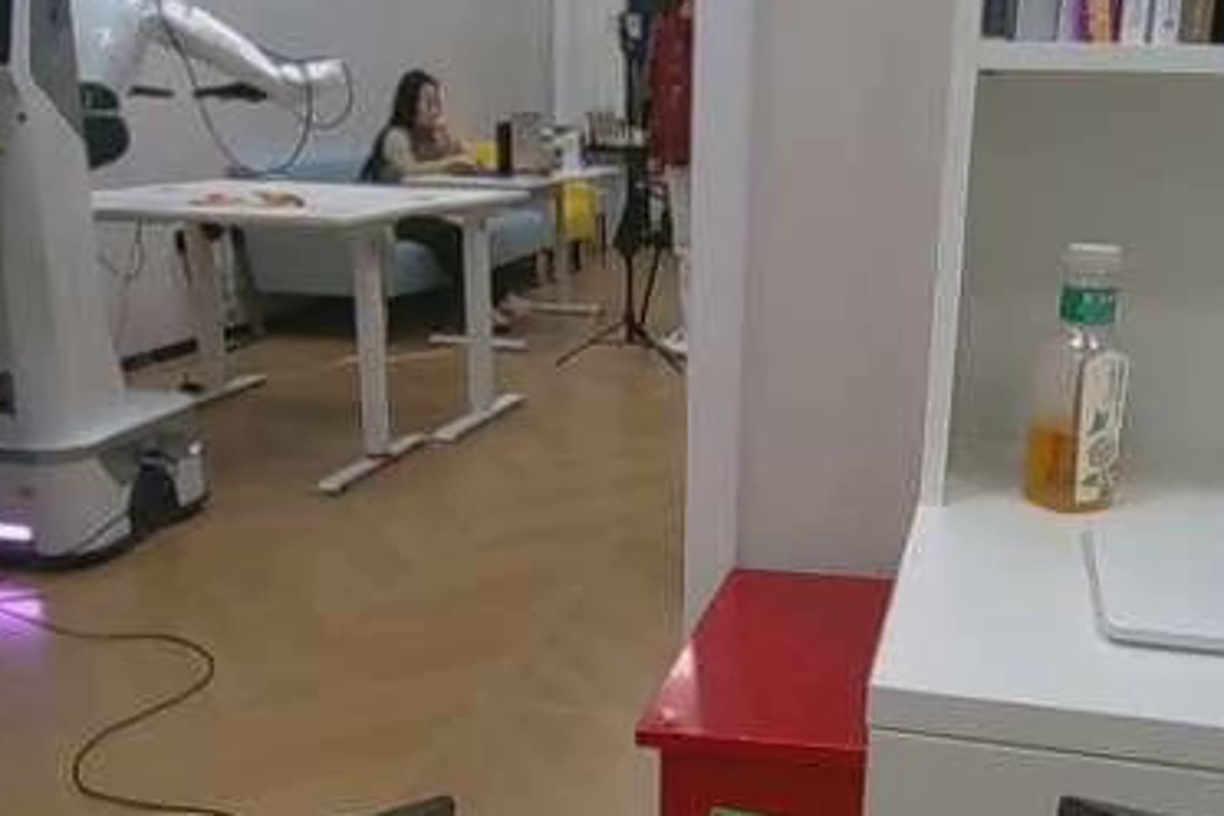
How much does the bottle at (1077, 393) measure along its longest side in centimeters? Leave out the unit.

20.2

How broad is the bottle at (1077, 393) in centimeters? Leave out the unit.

6.6

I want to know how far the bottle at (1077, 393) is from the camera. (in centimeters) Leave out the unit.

96.8

